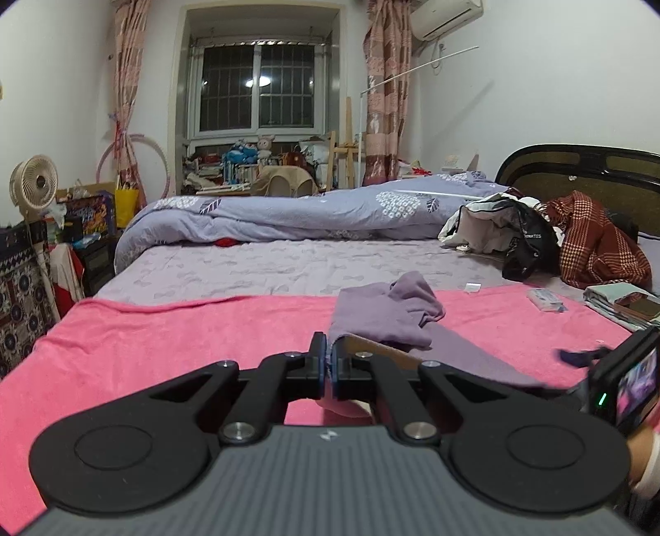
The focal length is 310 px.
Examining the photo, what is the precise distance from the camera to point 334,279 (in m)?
0.796

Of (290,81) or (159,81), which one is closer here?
(159,81)

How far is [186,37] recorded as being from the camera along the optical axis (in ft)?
6.472

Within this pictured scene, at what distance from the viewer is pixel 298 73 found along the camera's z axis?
9.503 ft

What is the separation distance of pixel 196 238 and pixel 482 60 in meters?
2.158

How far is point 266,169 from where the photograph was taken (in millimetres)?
1920

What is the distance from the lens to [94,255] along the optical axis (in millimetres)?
1474

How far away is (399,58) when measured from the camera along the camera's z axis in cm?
216.8

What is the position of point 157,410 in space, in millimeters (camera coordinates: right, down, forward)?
(-43, 35, 61)

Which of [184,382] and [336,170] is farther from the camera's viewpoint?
[336,170]

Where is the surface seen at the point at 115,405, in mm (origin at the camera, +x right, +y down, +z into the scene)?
(-55, 34, 58)

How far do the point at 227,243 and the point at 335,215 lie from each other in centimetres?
41.9

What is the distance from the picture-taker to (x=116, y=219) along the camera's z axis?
1733mm

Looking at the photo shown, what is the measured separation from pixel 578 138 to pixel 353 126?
72.86 inches

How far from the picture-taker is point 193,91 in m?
2.569

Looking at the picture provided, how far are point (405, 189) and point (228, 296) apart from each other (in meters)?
1.024

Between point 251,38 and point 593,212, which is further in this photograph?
point 251,38

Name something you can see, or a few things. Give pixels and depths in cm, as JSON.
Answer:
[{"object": "bed", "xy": [288, 264], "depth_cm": 89.3}, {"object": "purple garment", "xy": [383, 313], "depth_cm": 52.5}, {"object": "lilac quilt", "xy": [313, 210], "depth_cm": 116.1}, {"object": "pink blanket", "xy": [165, 342], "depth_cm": 43.9}]
